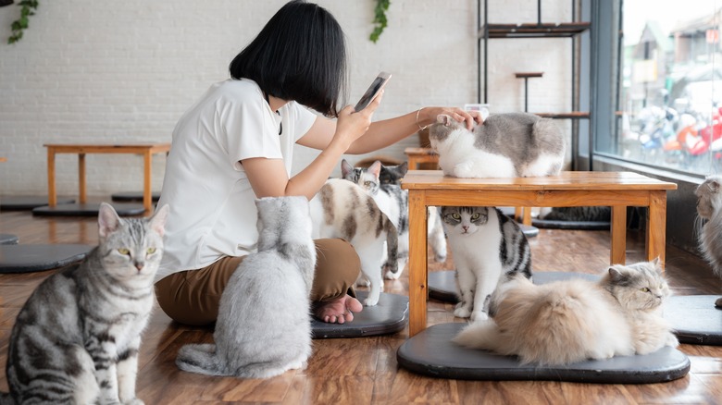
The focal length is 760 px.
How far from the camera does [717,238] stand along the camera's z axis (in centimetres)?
271

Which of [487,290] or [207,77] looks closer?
[487,290]

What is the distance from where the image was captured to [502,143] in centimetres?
266

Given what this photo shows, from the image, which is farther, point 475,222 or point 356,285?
point 356,285

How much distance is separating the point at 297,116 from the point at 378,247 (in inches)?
22.5

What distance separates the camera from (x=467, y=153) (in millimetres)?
2635

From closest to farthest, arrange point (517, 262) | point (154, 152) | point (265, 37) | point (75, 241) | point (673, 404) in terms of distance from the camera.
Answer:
point (673, 404)
point (265, 37)
point (517, 262)
point (75, 241)
point (154, 152)

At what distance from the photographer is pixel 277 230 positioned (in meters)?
2.13

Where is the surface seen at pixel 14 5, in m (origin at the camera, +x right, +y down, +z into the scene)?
(-3.44, -1.96, 7.55)

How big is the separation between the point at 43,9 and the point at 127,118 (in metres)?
1.34

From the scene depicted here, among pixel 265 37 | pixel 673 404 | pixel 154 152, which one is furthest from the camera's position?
pixel 154 152

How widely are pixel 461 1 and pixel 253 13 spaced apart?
2.03 m

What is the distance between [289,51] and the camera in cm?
229

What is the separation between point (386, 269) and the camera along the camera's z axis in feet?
12.2

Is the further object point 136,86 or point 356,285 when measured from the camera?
point 136,86

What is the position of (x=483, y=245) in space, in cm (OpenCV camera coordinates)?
(43, 15, 266)

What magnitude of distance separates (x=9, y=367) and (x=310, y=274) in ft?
2.66

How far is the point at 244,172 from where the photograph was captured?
7.55 feet

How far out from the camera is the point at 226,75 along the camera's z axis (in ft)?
24.7

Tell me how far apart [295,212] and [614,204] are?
39.7 inches

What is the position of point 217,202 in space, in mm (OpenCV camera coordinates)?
(-445, 1, 2355)

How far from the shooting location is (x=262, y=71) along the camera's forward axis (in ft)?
7.57

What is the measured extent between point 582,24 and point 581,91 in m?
1.00
